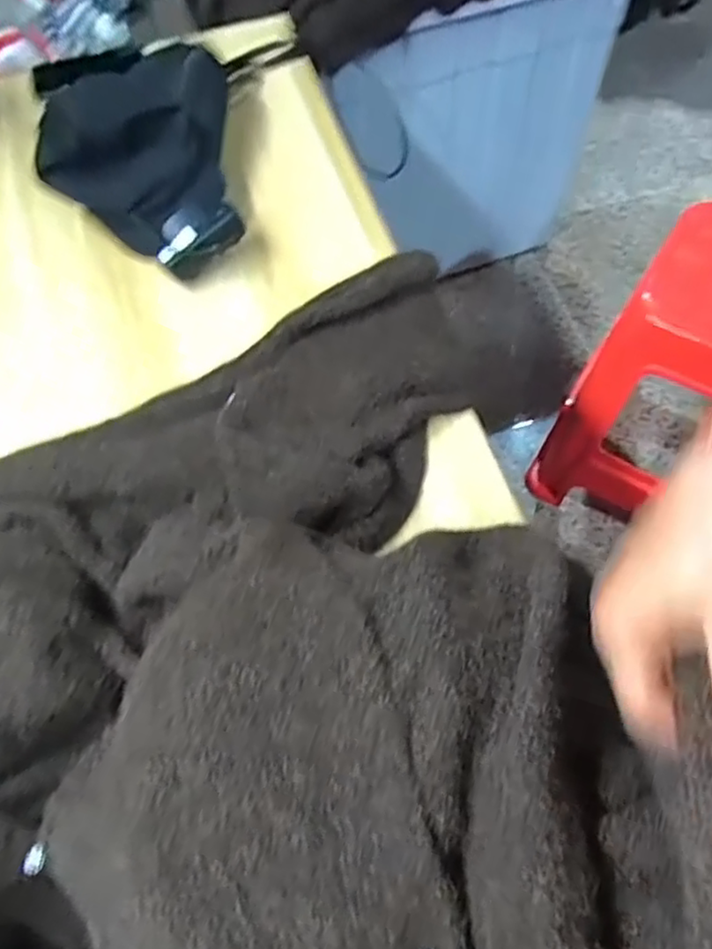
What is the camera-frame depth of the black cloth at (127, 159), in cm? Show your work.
Edges: (179, 41), (180, 277)
True size across the view ≈ 26.9 cm
Size in the image = sqrt((180 - 179)^2 + (277 - 41)^2) = 236 px
Focal length ≈ 670 px
Depth = focal length * true size / size in the image = 670 * 26.9 / 236 = 76.4 cm
